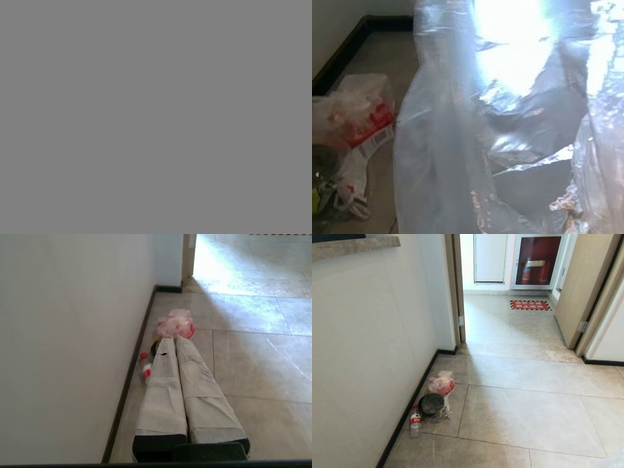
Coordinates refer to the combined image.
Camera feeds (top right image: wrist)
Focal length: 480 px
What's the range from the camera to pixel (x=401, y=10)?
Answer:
About 59.6 in
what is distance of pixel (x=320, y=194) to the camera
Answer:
About 38.6 in
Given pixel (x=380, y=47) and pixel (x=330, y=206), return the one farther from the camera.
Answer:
Pixel (x=380, y=47)
